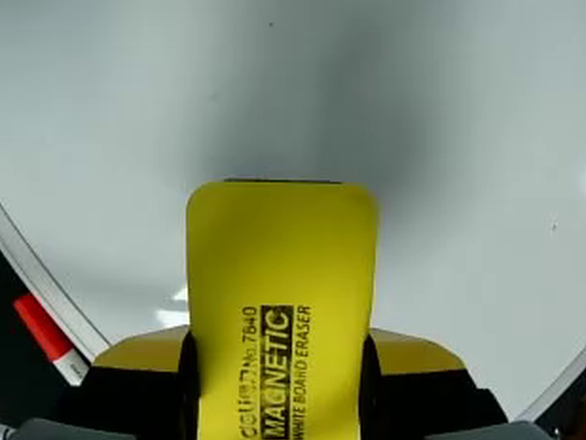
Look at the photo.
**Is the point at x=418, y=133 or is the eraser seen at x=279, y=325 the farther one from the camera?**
The point at x=418, y=133.

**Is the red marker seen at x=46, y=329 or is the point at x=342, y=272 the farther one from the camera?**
The red marker seen at x=46, y=329.

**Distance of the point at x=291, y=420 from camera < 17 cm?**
Yes.

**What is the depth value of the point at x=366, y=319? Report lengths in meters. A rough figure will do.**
0.10 m.

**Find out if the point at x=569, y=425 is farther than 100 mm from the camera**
Yes.

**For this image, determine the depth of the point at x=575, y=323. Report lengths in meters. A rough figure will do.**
0.20 m.

